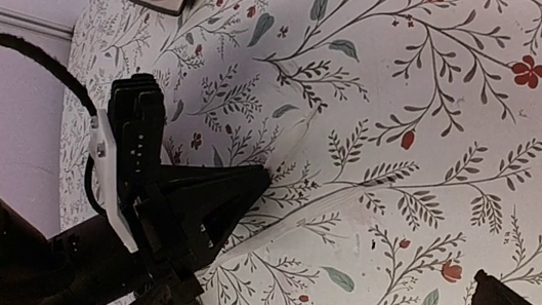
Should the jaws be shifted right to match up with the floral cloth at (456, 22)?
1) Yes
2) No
1)
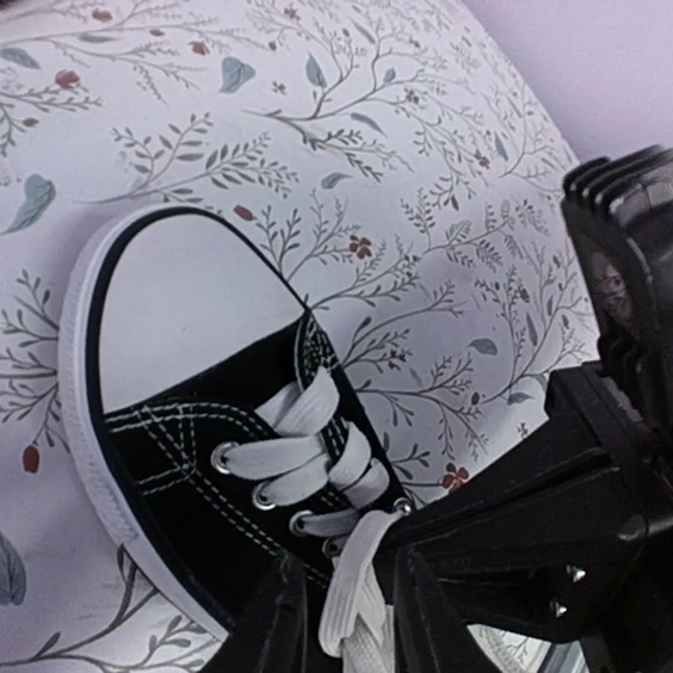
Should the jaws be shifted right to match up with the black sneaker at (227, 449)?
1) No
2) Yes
1)
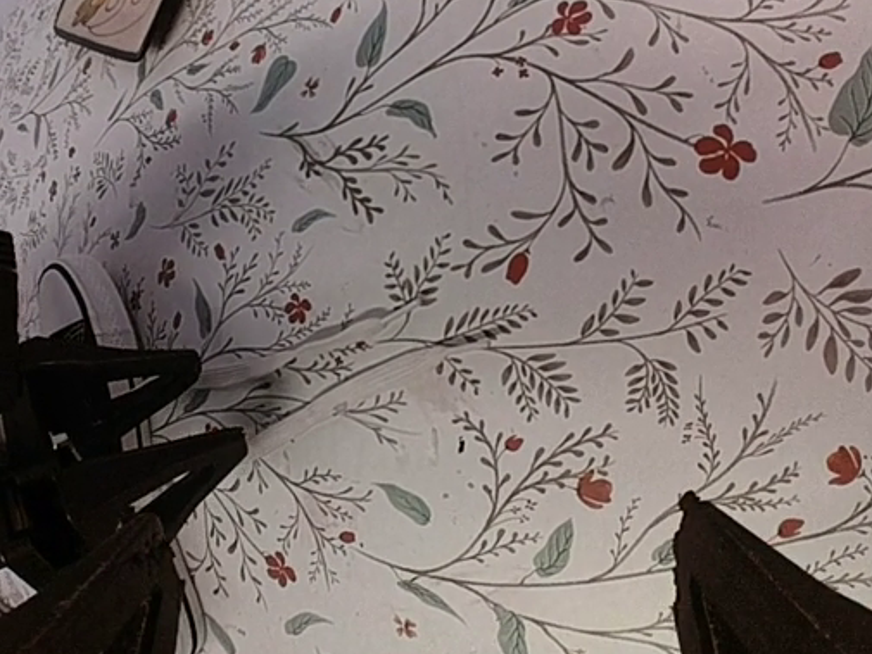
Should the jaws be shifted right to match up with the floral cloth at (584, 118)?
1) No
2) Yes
2)
